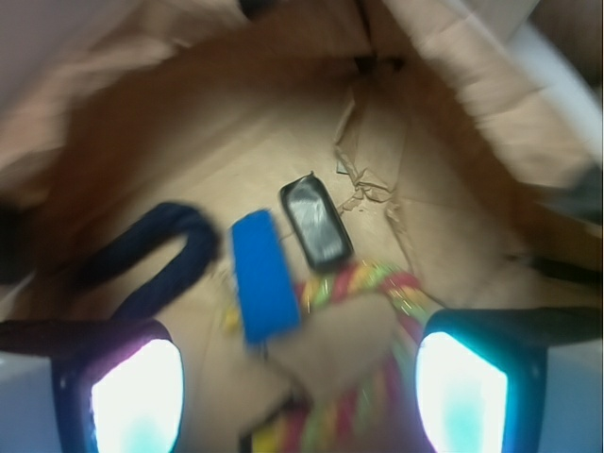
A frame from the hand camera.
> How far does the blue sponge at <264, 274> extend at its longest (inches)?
About 3 in.
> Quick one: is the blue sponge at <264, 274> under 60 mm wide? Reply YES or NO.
YES.
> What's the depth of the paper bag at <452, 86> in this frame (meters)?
About 0.10 m.
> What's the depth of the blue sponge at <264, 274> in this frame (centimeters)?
About 16 cm.
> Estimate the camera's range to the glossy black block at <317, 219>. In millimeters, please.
About 156 mm.
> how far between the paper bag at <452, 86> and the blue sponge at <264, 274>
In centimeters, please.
About 11 cm.
